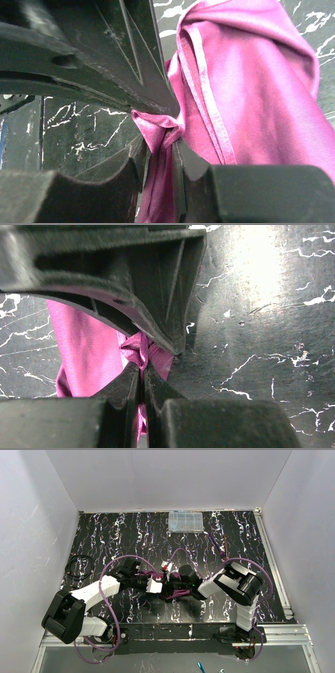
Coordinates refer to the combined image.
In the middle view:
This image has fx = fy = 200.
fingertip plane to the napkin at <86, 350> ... 2.8 cm.
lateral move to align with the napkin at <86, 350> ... 5.2 cm to the left.
